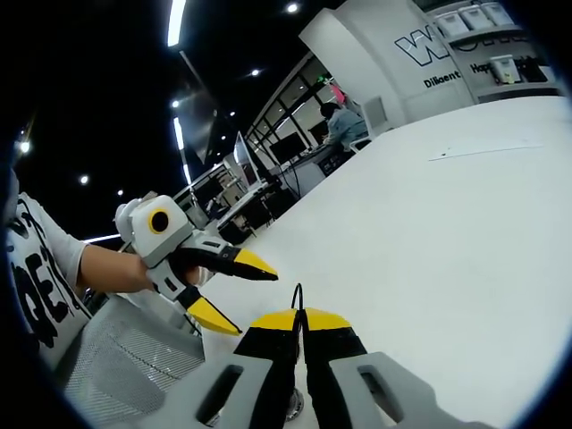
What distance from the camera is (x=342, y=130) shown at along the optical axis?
181.0cm

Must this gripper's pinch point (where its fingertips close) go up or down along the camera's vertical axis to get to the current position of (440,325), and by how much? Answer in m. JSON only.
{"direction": "down", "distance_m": 0.022}

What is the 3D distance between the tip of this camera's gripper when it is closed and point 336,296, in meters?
0.10

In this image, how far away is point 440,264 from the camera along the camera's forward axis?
14.6 centimetres

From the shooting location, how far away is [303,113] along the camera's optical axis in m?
3.56

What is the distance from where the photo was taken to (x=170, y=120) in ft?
7.72

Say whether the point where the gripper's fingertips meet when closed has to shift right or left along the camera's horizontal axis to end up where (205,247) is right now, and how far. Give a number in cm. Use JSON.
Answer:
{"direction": "left", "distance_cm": 11.0}

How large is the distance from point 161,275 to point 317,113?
12.886ft

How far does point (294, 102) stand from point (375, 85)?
2.27 meters

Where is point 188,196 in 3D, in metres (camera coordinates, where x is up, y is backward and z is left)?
(0.634, -4.560, 2.912)

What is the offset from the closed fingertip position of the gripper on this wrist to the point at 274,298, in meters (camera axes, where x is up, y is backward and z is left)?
(-0.059, -0.148, 0.035)

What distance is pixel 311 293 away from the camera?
0.24 meters

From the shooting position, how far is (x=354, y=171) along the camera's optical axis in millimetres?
606

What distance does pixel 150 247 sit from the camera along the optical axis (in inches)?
6.35

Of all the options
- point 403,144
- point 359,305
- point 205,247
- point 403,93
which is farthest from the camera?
point 403,93

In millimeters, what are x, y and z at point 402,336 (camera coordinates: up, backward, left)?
(-96, -115, -88)

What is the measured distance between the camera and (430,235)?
186mm

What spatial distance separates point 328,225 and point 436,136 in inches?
18.04

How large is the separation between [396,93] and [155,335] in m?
2.53

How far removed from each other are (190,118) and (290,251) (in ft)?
2.62

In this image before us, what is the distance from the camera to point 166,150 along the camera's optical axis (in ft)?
9.94

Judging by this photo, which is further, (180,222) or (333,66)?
(333,66)

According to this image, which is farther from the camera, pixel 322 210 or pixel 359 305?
pixel 322 210

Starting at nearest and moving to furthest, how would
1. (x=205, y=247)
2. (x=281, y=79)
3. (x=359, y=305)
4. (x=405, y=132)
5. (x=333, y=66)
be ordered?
(x=359, y=305)
(x=205, y=247)
(x=405, y=132)
(x=333, y=66)
(x=281, y=79)

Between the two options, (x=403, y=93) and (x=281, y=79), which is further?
(x=281, y=79)

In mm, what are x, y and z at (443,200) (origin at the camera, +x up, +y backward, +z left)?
(27, -213, -216)

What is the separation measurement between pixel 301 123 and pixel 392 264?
4175 millimetres
